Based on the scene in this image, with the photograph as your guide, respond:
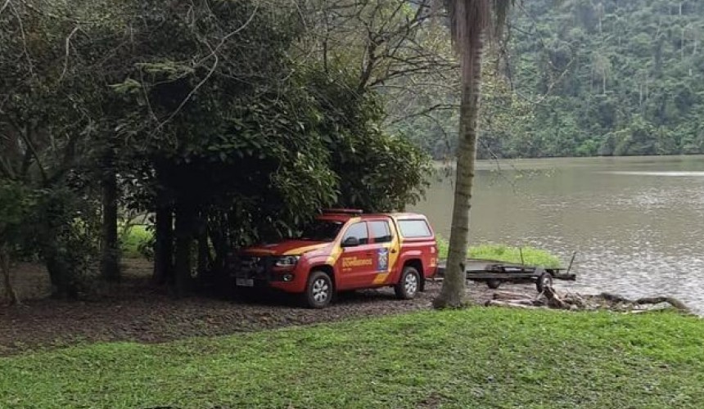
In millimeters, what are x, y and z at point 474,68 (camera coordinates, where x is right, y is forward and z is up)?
(1764, 11367, 1964)

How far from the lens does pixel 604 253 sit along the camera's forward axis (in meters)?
27.6

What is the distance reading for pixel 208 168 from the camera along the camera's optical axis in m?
12.7

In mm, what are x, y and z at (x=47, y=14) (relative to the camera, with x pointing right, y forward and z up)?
(-3841, 9961, 2404)

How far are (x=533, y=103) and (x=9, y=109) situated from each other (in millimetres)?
10112

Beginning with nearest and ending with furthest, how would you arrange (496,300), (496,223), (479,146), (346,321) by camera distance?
(346,321) < (496,300) < (479,146) < (496,223)

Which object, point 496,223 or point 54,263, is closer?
point 54,263

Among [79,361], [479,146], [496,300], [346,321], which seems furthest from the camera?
[479,146]

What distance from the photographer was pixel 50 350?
28.9 feet

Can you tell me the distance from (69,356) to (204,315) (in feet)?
10.6

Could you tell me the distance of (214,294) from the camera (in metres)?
13.5

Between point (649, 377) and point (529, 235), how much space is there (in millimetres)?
24510

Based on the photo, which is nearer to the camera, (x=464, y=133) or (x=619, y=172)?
(x=464, y=133)

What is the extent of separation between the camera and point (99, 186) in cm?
1215

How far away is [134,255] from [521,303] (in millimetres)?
9718

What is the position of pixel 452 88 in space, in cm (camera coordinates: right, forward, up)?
(223, 1752, 257)

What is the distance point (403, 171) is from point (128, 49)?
6.33m

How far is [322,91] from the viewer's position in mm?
14867

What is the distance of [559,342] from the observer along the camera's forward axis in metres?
8.88

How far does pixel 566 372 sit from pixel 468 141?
4.61 m

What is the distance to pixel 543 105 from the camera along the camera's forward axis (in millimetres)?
17281

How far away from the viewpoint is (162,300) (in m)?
12.5

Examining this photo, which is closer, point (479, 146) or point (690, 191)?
point (479, 146)
